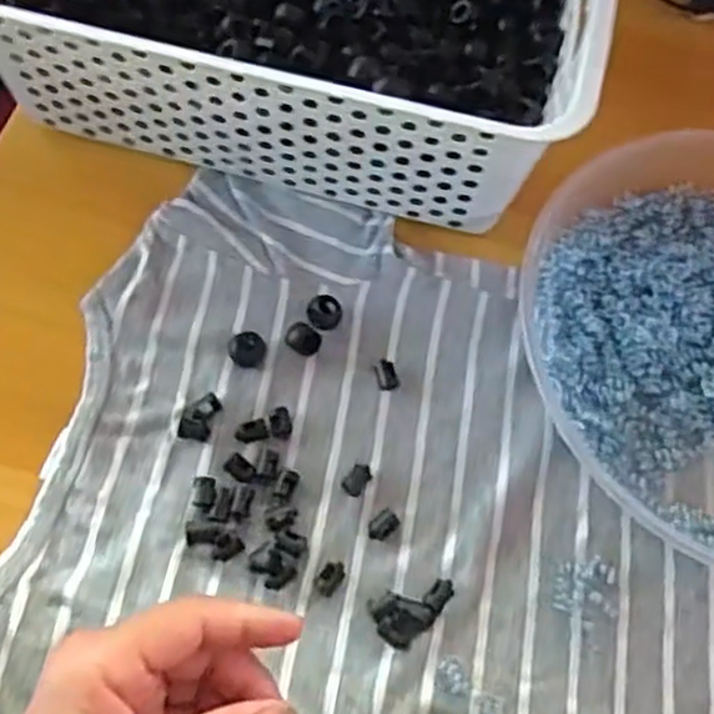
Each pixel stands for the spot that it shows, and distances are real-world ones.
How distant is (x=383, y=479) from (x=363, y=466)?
0.041ft

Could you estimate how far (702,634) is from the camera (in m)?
0.408

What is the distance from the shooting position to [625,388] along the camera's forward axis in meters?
0.431

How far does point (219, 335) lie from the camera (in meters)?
0.436

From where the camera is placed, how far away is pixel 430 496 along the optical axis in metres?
0.419

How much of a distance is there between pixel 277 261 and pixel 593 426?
0.571 ft

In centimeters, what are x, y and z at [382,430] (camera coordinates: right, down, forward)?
(1.2, 3.3, 42.9)

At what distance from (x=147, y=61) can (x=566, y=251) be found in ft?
0.745

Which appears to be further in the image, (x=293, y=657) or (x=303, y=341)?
(x=303, y=341)

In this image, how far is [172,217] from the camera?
0.452m

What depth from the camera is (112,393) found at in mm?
423

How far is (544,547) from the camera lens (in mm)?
415

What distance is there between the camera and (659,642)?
40.6 centimetres

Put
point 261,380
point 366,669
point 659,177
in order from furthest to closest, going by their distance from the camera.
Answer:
point 659,177 > point 261,380 > point 366,669

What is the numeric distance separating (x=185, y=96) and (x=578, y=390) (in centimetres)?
23.2

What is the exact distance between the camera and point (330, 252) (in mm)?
455

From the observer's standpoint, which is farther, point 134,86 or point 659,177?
point 659,177

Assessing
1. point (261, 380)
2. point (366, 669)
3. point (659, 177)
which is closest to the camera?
point (366, 669)

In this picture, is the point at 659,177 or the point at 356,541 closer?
the point at 356,541

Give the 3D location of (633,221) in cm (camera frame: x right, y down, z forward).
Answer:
(14.7, -7.3, 46.3)

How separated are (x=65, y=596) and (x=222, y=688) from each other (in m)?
0.091

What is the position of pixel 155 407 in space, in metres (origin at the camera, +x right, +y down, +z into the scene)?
(-0.096, 0.023, 0.424)

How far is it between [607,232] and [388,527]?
0.188 meters
